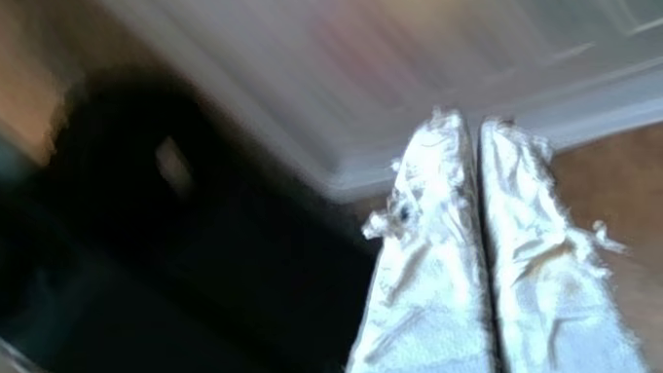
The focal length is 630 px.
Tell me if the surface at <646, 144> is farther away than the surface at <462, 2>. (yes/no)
Yes.

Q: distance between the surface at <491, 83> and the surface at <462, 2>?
4.2 cm.

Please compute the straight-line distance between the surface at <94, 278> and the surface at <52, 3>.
27.2 cm.

